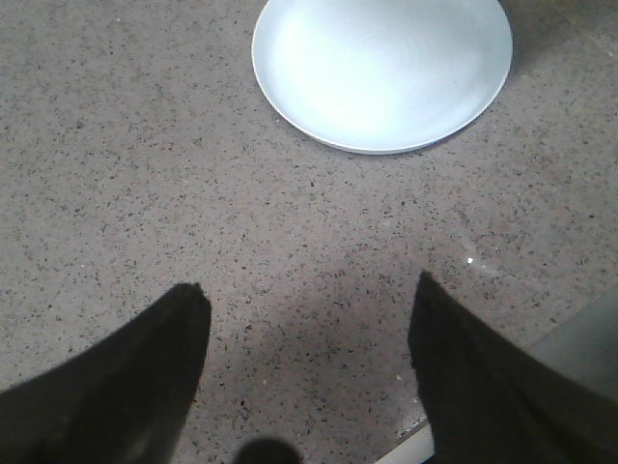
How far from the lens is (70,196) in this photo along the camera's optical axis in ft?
1.093

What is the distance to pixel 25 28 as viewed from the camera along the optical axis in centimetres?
40.3

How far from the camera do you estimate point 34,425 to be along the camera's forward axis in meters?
0.062

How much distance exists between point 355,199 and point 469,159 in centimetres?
8.2

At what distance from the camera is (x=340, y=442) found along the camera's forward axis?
0.847 ft

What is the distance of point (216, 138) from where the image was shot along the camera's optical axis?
1.126ft

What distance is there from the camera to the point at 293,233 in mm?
309

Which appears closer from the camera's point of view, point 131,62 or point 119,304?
point 119,304

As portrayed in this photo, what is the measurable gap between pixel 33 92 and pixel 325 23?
23.5 centimetres

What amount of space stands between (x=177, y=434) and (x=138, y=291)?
0.217 m

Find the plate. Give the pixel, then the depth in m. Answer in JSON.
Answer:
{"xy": [381, 68], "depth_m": 0.352}

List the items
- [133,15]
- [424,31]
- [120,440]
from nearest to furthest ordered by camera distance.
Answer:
[120,440] < [424,31] < [133,15]

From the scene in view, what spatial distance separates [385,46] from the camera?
35.9cm

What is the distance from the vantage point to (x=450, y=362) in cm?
9.6

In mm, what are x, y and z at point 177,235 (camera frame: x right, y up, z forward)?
(-88, -16, 315)

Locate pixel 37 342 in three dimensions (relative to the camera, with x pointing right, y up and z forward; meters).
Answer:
(-0.168, -0.081, 0.294)

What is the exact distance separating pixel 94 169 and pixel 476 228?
266 mm

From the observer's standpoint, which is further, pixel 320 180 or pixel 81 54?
pixel 81 54
